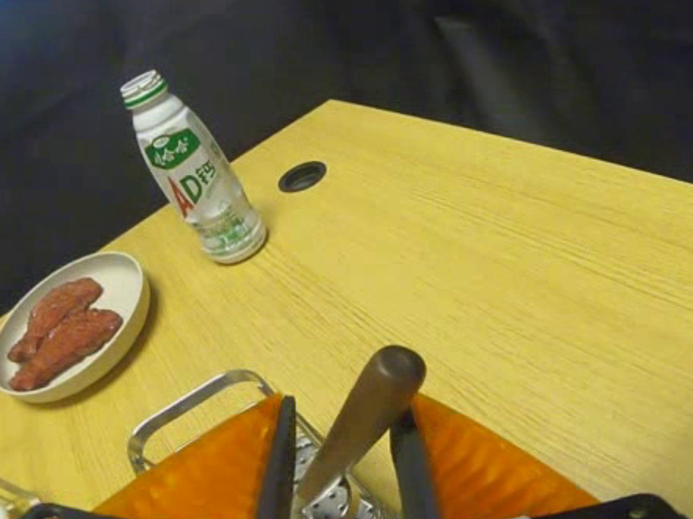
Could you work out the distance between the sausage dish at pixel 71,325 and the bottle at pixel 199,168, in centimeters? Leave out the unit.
21.9
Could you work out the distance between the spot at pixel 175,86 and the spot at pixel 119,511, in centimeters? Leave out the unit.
64.8
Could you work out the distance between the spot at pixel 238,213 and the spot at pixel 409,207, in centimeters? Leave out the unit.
14.9
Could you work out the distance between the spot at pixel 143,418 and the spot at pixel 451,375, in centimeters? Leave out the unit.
22.3
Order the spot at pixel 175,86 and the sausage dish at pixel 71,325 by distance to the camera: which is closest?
sausage dish at pixel 71,325
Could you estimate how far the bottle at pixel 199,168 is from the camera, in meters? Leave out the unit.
0.399
